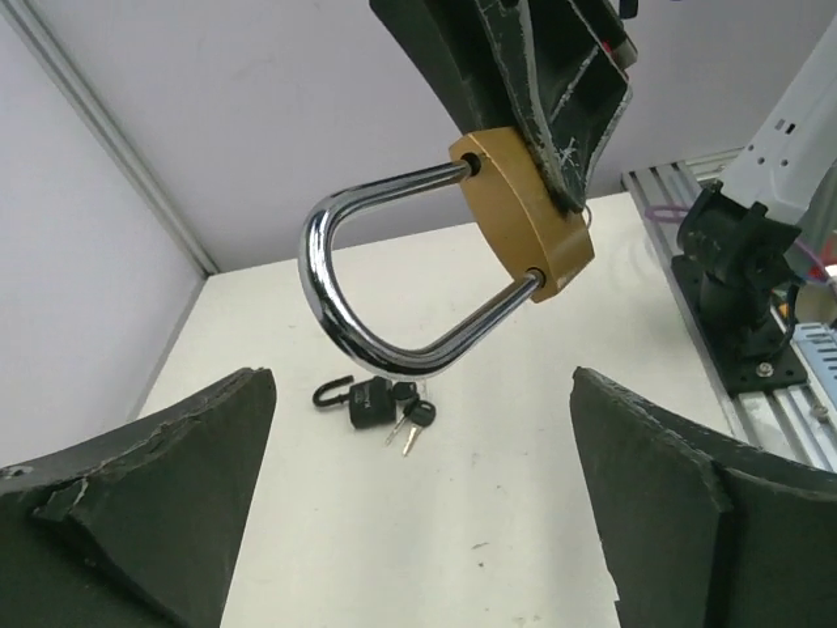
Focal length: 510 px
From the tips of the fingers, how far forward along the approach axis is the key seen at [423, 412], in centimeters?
approx. 19.8 cm

